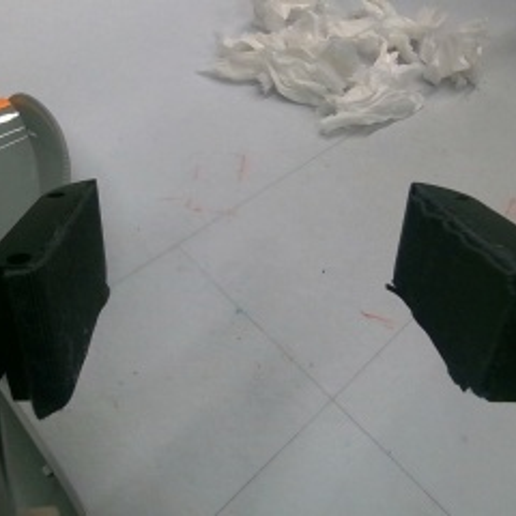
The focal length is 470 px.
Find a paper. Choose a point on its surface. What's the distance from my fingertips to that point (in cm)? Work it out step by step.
Where the fingertips would meet: at (244, 237), depth ≈ 10.8 cm
Paper: at (351, 59), depth ≈ 29.3 cm
Ahead = object depth - fingertip depth = 29.3 - 10.8 = 18.5 cm
Right of the fingertips ≈ 7.6 cm
Down from the fingertips ≈ -12.1 cm
Straight-line distance = √(ahead² + right² + down²) = √(18.5² + 7.6² + (-12.1)²) = 23.4 cm
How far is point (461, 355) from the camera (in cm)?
8.7
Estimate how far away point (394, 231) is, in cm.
22.3
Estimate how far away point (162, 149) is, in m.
0.248
